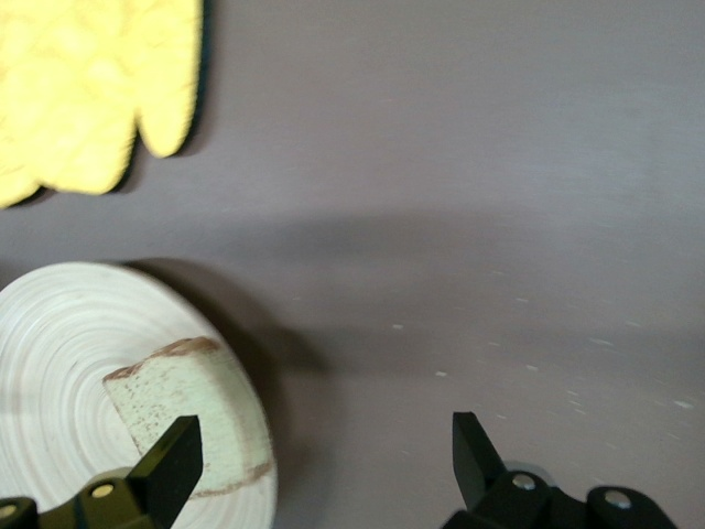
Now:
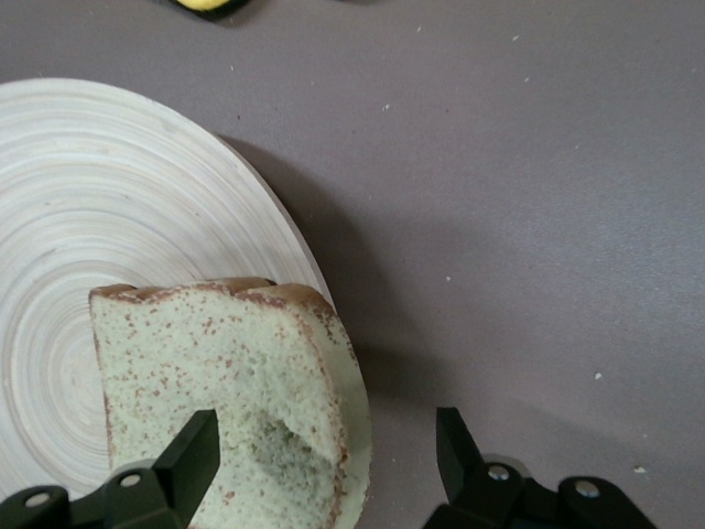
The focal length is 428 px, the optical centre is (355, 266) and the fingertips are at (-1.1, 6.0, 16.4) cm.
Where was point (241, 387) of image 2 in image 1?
[188, 404]
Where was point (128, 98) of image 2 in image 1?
[79, 267]
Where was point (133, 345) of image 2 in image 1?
[135, 401]
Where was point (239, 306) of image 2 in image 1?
[172, 360]
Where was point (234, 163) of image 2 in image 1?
[146, 283]
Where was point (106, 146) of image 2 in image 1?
[80, 293]
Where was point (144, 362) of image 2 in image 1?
[144, 408]
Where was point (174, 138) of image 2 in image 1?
[111, 279]
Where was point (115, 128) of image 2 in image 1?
[80, 283]
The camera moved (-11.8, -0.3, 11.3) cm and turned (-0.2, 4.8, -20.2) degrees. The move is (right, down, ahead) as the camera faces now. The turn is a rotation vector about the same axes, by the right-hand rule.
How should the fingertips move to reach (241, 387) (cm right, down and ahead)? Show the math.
In image 1: (188, 404)
Lens distortion: small
Corrected for the turn = (188, 404) rotated by (0.2, -4.8, 20.2) degrees = (107, 333)
Shift in x = 107 - 241 = -134 px
Pixels from centre = 107 - 355 = -248 px
Depth = (focal length * move right - pixels from centre * move ahead) / shift = (428 * (-11.8) - (-248) * 11.3) / (-134) = (-5050.4 - (-2802.4)) / (-134) = -2248 / (-134) = 16.8 cm
Right of the camera = (x - centre x) * depth / focal length = (241 - 355) * 16.8 / 428 = -4.5 cm
Down from the camera = (y - centre y) * depth / focal length = (387 - 266) * 16.8 / 428 = 4.7 cm
From the fingertips = (right, down, depth) - fingertips = (-4.5, 4.7, 16.8) - (-1.1, 6.0, 16.4) = (-3.4, -1.3, 0.4) cm
Between the fingers? maybe
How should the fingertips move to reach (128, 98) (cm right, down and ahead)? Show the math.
In image 1: (79, 267)
Lens distortion: small
Corrected for the turn = (79, 267) rotated by (0.2, -4.8, 20.2) degrees = (44, 158)
Shift in x = 44 - 128 = -84 px
Pixels from centre = 44 - 355 = -311 px
Depth = (focal length * move right - pixels from centre * move ahead) / shift = (428 * (-11.8) - (-311) * 11.3) / (-84) = (-5050.4 - (-3514.3)) / (-84) = -1536.1 / (-84) = 18.3 cm
Right of the camera: about -9.8 cm
Down from the camera: about -7.3 cm
From the fingertips = (right, down, depth) - fingertips = (-9.8, -7.3, 18.3) - (-1.1, 6.0, 16.4) = (-8.7, -13.3, 1.9) cm
Between the fingers? no
